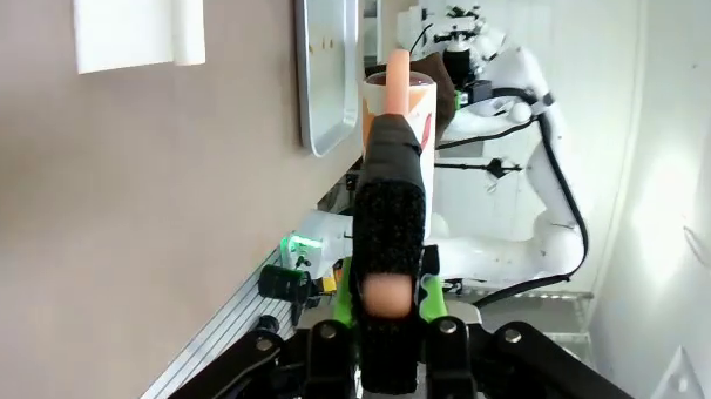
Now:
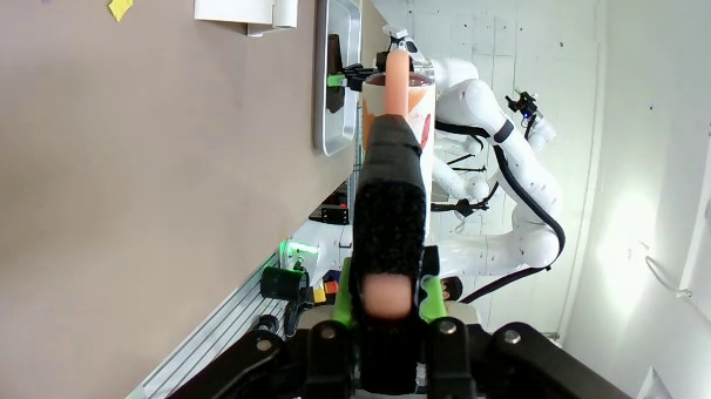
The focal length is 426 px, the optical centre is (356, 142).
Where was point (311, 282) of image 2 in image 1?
[316, 275]
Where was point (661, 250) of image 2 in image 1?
[698, 222]
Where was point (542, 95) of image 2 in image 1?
[581, 46]
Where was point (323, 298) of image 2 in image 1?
[333, 287]
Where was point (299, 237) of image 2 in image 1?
[302, 231]
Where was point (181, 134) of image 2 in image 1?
[84, 210]
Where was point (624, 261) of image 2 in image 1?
[661, 227]
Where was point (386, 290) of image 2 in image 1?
moved
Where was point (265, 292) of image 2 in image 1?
[265, 292]
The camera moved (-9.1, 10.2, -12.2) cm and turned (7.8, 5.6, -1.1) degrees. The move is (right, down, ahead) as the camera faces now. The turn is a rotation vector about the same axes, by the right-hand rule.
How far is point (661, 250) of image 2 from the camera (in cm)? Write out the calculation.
Same point in image 1: (698, 222)
Lens distortion: too large to triangulate
Estimated depth ≈ 221.1 cm
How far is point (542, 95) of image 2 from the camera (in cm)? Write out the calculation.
Same point in image 1: (581, 46)
Lens distortion: too large to triangulate
Estimated depth ≈ 372.9 cm
